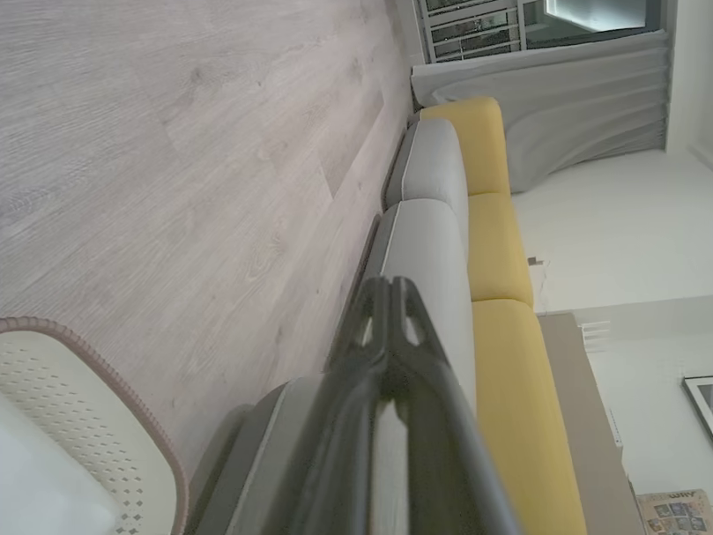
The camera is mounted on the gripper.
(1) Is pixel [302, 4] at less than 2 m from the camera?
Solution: yes
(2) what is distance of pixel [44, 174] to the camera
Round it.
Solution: 0.5 m
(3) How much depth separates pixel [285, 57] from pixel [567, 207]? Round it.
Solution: 1.9 m
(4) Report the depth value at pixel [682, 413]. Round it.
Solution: 2.0 m
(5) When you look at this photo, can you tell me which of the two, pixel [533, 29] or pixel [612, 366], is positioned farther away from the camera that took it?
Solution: pixel [533, 29]
